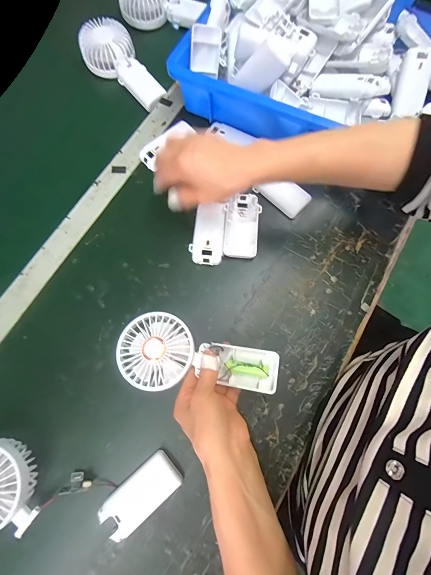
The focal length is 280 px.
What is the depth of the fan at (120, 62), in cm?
47.9
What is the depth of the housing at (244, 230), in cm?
39.9
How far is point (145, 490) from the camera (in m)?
0.307
